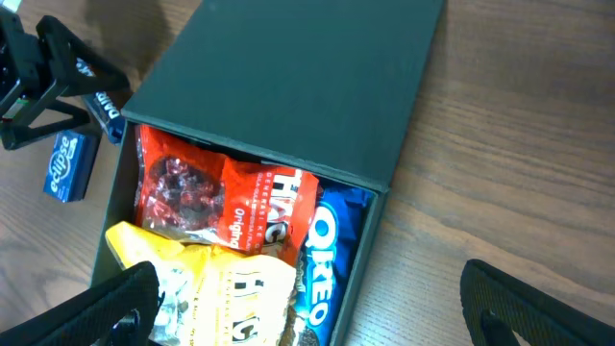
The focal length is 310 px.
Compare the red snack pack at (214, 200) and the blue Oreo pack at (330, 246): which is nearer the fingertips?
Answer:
The blue Oreo pack is the nearer one.
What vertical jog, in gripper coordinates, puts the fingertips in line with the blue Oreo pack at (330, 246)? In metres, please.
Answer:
For the arm to point straight at the blue Oreo pack at (330, 246), its up/down shift in gripper coordinates is 0.069 m down.
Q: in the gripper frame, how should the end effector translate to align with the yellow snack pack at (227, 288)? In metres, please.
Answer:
Move the gripper 0.054 m to the left and 0.091 m down.
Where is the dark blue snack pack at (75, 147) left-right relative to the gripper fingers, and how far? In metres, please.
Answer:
It comes to 0.245 m to the left.
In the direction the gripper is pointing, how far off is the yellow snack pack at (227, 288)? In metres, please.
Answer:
Estimated 0.089 m.
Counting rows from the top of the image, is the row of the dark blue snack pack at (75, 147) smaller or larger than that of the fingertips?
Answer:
The row number is smaller for the dark blue snack pack at (75, 147).
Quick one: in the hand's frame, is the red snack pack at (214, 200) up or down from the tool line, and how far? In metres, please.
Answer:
The up/down move of the end effector in its own frame that lines it up with the red snack pack at (214, 200) is 0.050 m down.
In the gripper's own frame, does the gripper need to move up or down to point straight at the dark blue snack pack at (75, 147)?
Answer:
For pointing at the dark blue snack pack at (75, 147), the required vertical shift in the gripper's own frame is down.
